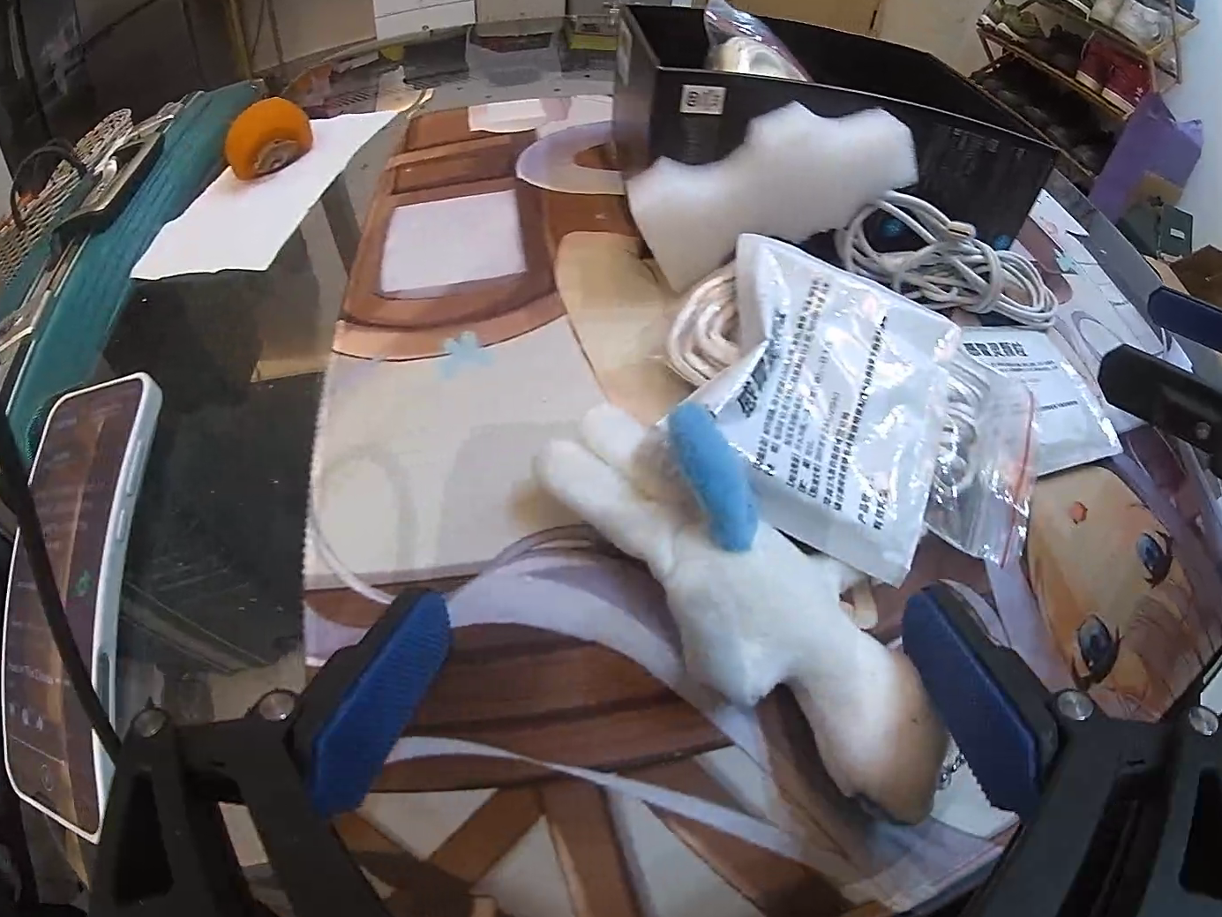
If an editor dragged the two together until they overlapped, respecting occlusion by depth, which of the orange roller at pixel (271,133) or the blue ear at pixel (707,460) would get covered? the orange roller
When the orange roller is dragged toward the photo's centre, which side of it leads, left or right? right
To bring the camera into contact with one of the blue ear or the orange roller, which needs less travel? the blue ear
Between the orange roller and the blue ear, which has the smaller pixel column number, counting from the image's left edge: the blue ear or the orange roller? the orange roller
